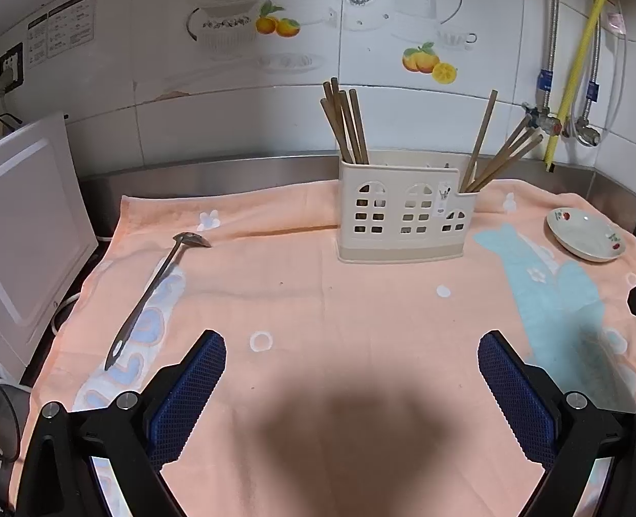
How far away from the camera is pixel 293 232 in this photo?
496mm

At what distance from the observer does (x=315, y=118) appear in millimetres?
459

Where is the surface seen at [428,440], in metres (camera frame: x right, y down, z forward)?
(0.090, 0.159, 0.228)

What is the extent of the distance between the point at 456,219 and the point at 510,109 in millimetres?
281

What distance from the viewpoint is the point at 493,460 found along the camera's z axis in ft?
0.656

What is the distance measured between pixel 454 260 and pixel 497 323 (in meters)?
0.132

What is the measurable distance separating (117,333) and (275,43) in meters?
0.442

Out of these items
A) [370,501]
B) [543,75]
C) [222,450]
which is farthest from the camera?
[543,75]

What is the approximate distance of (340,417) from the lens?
0.834 feet

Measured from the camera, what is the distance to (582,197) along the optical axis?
51.1 cm

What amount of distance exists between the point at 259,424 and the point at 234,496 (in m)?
0.073

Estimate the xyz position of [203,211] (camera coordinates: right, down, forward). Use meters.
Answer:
(-0.190, -0.075, 0.492)

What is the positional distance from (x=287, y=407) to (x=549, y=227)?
21.04 inches

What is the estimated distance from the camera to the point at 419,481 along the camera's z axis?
0.648 ft

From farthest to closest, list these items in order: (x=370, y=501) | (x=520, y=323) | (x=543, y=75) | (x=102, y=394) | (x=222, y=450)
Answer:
1. (x=543, y=75)
2. (x=520, y=323)
3. (x=102, y=394)
4. (x=222, y=450)
5. (x=370, y=501)

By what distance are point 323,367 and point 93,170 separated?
1.692 ft

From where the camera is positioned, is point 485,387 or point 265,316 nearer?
point 485,387

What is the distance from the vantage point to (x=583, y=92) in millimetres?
400

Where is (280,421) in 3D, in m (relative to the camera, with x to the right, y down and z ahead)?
(-0.036, 0.143, 0.251)

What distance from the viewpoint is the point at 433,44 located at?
0.391m

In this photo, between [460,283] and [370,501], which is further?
[460,283]

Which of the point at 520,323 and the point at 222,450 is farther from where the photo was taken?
the point at 520,323

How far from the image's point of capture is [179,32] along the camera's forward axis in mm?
348
